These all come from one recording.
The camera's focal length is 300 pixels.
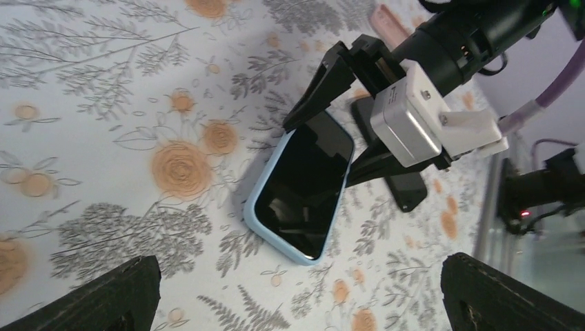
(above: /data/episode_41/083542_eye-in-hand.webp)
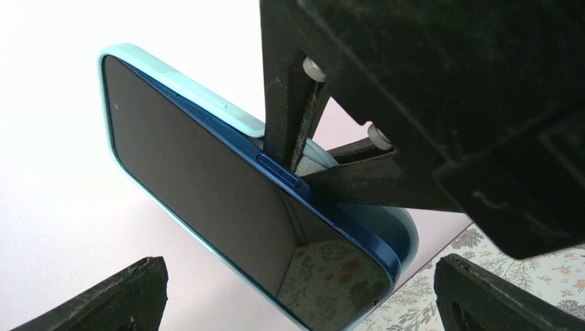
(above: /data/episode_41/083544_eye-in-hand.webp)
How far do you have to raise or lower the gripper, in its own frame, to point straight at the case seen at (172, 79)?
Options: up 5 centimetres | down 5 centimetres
up 5 centimetres
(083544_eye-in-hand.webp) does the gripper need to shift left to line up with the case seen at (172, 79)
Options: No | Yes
Yes
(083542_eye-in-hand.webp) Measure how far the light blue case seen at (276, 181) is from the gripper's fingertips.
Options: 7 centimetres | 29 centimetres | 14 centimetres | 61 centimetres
14 centimetres
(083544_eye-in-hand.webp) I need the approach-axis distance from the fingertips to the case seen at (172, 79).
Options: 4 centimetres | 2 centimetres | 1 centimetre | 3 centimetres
4 centimetres
